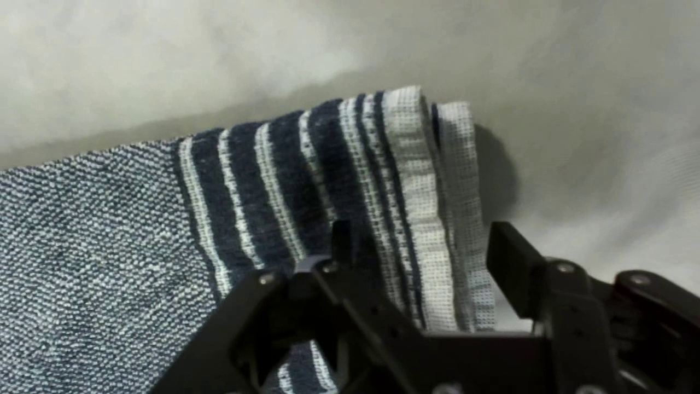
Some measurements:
The real-world distance between pixel (x=572, y=87) and pixel (x=94, y=275) is approximately 253 millimeters.
Along the camera's viewing axis, pixel (x=191, y=98) is 221 millimeters out.
Seen from the camera, pixel (x=337, y=202) lies at a depth of 180 millimeters.
Straight-line distance, pixel (x=87, y=260) to pixel (x=654, y=118): 286 millimeters.
The z-distance from the camera to pixel (x=381, y=163) is 171 millimeters.
Relative to the camera, pixel (x=572, y=87) sits at a depth of 195 millimeters.
From where the picture was taken, pixel (x=654, y=118) is about 193 millimeters away.
